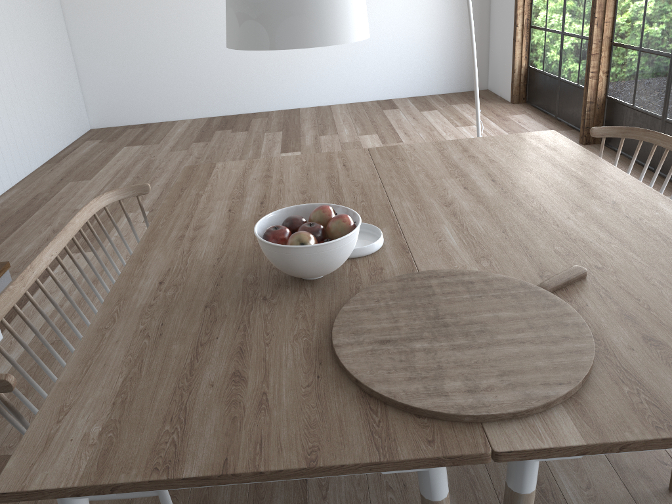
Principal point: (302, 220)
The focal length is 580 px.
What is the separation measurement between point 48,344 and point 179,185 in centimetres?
105

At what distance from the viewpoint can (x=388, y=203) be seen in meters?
2.22

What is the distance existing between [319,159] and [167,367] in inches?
64.6

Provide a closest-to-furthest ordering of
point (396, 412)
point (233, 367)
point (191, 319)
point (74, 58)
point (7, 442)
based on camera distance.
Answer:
point (396, 412) < point (233, 367) < point (191, 319) < point (7, 442) < point (74, 58)

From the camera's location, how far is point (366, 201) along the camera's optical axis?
225cm

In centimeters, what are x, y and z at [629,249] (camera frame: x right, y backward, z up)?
(96, -170, -8)

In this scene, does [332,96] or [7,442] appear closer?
[7,442]

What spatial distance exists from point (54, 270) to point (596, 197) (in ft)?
10.3

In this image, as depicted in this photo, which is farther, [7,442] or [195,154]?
[195,154]

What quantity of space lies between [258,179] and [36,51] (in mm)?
4879

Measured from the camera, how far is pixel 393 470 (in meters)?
1.07

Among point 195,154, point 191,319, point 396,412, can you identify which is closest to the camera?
point 396,412

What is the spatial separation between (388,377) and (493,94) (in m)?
6.67

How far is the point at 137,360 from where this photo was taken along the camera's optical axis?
4.68ft

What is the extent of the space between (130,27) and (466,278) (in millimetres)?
6688

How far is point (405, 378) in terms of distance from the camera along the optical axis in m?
1.24

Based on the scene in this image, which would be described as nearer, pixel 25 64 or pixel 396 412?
pixel 396 412

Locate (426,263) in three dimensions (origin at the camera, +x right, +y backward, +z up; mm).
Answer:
(372, -1741, -128)

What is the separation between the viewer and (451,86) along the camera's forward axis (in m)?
7.53

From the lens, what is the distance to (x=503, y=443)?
3.50 ft

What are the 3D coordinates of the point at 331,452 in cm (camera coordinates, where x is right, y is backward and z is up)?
(5, -109, -44)

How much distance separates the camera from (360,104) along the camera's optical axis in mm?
7481

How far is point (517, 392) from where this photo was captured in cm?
116
